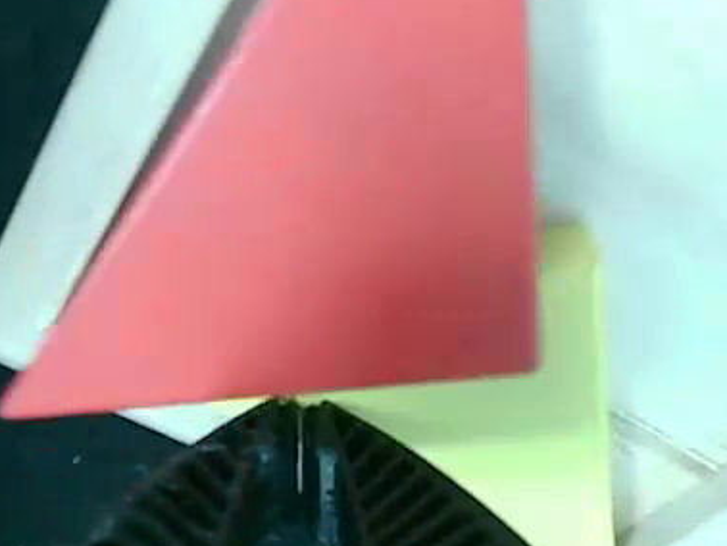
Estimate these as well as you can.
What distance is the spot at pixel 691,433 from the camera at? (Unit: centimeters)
14 centimeters.
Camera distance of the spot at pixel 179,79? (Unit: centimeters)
11 centimeters.
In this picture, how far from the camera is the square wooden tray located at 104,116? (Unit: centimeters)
11 centimeters.
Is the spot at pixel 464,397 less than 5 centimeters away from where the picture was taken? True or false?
False.
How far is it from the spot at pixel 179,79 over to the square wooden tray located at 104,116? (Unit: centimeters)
1 centimeter.
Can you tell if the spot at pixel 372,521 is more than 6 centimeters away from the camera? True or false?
True.
